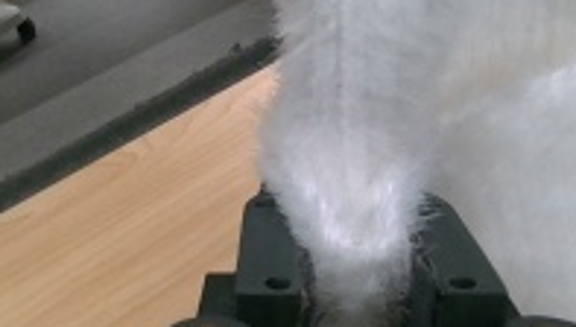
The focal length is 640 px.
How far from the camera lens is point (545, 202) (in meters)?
0.118

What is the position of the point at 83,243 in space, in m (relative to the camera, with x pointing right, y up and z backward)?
(-0.130, -0.051, -0.399)

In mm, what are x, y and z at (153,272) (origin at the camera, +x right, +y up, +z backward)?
(-80, -66, -374)

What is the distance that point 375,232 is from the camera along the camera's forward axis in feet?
0.289

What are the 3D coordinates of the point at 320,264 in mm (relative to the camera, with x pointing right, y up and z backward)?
(4, -14, -87)

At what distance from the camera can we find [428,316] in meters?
0.078

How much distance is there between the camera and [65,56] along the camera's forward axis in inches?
66.94

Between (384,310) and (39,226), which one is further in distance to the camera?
(39,226)

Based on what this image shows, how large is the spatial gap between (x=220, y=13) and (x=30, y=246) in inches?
56.22

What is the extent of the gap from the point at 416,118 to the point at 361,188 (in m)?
0.013

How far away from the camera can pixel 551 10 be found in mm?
100

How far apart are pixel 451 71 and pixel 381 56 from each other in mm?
15

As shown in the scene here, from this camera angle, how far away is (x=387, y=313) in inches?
3.55

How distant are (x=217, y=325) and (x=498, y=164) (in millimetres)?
61

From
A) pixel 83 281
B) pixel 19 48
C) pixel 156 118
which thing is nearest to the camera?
pixel 83 281

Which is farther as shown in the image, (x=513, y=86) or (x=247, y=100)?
(x=247, y=100)

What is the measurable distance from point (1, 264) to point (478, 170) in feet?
1.199

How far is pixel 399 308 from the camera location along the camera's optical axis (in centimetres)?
9.0

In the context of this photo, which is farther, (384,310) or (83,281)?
(83,281)

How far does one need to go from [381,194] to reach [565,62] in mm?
41

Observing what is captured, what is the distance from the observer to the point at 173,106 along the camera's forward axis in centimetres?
149.2

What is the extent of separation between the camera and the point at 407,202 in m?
0.093

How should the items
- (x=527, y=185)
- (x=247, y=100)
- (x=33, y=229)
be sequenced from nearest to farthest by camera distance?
(x=527, y=185)
(x=33, y=229)
(x=247, y=100)
